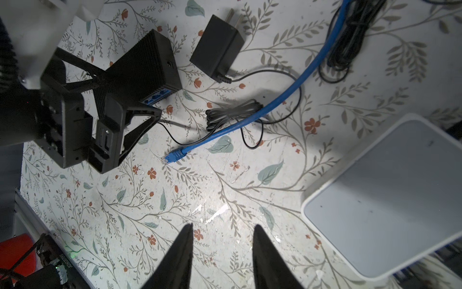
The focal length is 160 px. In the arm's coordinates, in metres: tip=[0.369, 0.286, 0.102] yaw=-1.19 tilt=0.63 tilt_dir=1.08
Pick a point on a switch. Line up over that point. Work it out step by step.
Switch: at (142, 65)
Spot straight below the gripper: (256, 190)
Offset right in the picture ≈ -0.130 m
Offset up in the picture ≈ 0.136 m
Picture right, in the arm's axes = (cos(yaw), sin(yaw)) = (cos(-1.19), sin(-1.19)) = (0.372, -0.928)
Picture up, in the arm's axes = (-sin(yaw), cos(yaw)) = (0.928, 0.372)
Move = offset right * picture right + offset up * picture up = -0.130 * (0.372, -0.928) + 0.136 * (0.928, 0.372) = (0.078, 0.171) m
Goal = tip + move = (0.369, 0.286) + (0.078, 0.171) = (0.447, 0.457) m
Length of the move = sqrt(0.078^2 + 0.171^2) = 0.188 m
Lined up already (within 0.02 m)? 0.188 >= 0.02, so no
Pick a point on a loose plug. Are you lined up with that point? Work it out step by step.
Loose plug: at (172, 156)
Spot straight below the gripper: (256, 190)
Offset right in the picture ≈ -0.105 m
Offset up in the picture ≈ 0.032 m
Picture right, in the arm's axes = (cos(yaw), sin(yaw)) = (cos(-1.19), sin(-1.19)) = (0.372, -0.928)
Picture up, in the arm's axes = (-sin(yaw), cos(yaw)) = (0.928, 0.372)
Move = offset right * picture right + offset up * picture up = -0.105 * (0.372, -0.928) + 0.032 * (0.928, 0.372) = (-0.009, 0.109) m
Goal = tip + move = (0.369, 0.286) + (-0.009, 0.109) = (0.360, 0.395) m
Length of the move = sqrt((-0.009)^2 + 0.109^2) = 0.109 m
Lined up (within 0.02 m)? 0.109 >= 0.02, so no
